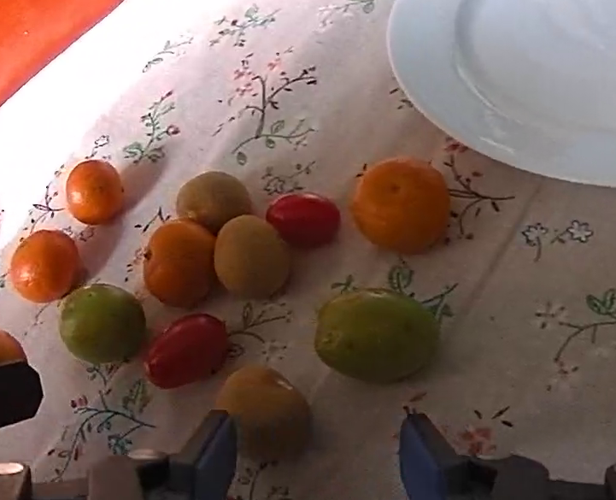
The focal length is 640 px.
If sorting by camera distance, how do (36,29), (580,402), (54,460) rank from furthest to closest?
(36,29) > (54,460) > (580,402)

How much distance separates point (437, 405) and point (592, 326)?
0.054m

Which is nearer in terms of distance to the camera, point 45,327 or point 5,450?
point 5,450

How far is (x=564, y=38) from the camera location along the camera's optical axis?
0.817 ft

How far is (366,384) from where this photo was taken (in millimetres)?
193

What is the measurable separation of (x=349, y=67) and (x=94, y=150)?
0.144 meters

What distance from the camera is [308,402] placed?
19.7cm

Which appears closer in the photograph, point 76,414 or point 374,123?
point 76,414

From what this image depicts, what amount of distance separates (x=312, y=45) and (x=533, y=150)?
0.143m

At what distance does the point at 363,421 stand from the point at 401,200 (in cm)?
7.2

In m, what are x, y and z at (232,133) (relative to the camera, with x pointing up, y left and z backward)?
(0.054, 0.035, -0.292)

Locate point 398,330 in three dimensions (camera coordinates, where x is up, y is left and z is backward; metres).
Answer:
(-0.023, -0.026, -0.179)

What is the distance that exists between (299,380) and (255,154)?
0.118 metres

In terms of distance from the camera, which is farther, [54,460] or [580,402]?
[54,460]

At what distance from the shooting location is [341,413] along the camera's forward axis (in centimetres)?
19.1

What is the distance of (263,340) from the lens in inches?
8.58

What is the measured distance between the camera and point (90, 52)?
40.6 cm

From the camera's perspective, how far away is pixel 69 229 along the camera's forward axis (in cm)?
29.8

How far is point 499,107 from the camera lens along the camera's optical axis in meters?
0.233

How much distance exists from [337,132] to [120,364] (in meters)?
0.131

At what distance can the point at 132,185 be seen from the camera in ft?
0.981

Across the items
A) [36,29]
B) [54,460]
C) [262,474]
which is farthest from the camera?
[36,29]

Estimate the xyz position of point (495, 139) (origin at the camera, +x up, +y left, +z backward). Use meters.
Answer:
(0.040, -0.067, -0.218)
